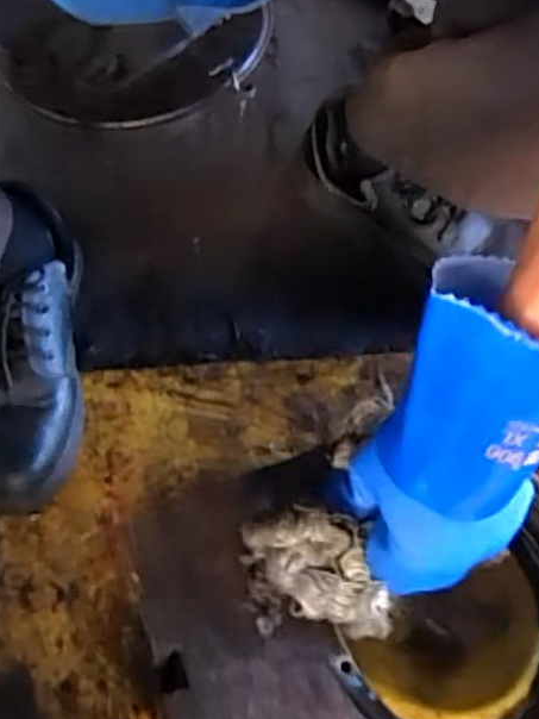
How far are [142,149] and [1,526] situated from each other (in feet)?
1.285

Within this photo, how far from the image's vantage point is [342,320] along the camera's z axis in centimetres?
69.8

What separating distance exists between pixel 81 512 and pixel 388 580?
27.6 centimetres

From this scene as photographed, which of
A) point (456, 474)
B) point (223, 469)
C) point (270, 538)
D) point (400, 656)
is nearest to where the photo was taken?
point (456, 474)

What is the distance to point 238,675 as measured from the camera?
439 millimetres

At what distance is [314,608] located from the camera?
1.475 feet

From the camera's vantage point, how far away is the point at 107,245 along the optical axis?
2.473 feet

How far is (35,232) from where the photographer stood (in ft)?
2.029

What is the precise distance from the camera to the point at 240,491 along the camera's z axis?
0.475m

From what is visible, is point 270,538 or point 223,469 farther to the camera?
point 223,469

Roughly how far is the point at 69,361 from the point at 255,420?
16.2cm

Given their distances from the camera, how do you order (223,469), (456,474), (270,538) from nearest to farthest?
1. (456,474)
2. (270,538)
3. (223,469)

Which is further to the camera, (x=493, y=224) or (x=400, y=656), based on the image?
(x=493, y=224)

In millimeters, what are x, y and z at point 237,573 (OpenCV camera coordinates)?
(-20, 127, 460)

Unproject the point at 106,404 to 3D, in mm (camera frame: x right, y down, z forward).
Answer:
(-142, 38, 658)

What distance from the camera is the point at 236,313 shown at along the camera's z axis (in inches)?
27.60

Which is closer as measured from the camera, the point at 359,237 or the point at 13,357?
the point at 13,357

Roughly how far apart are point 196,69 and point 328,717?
0.531 m

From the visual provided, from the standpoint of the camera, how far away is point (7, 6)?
45.2 cm

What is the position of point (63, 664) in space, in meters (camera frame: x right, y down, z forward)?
(-0.153, 0.225, 0.567)

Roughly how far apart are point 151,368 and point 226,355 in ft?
0.222

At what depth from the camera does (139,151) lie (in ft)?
2.516

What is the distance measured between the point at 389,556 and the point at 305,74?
593 mm
